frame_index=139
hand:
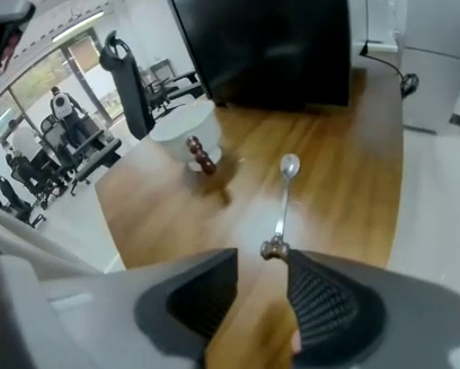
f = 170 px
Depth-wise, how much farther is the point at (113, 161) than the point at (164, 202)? ~43.4 cm
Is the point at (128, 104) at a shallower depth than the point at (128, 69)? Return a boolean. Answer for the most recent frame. false
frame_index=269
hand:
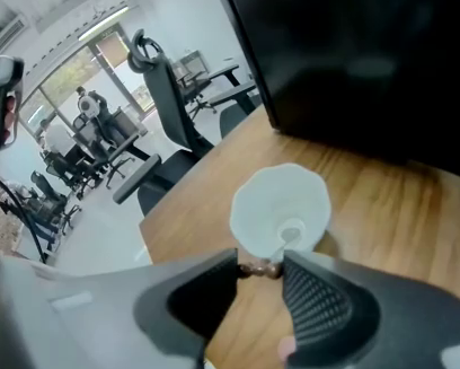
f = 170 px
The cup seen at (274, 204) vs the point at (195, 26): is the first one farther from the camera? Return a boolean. false
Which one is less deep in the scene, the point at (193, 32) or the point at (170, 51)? the point at (193, 32)
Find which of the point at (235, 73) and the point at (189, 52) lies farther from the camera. the point at (189, 52)
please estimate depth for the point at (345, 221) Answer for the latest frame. ~19.6 cm
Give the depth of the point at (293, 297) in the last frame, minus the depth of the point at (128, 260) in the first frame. -13.4 cm
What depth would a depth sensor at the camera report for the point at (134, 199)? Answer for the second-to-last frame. ~31.0 cm
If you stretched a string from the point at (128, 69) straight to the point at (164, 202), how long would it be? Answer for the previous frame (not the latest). ~78.9 cm
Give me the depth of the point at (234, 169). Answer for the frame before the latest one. ~25.9 cm
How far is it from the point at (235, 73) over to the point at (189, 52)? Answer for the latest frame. ~163.5 cm
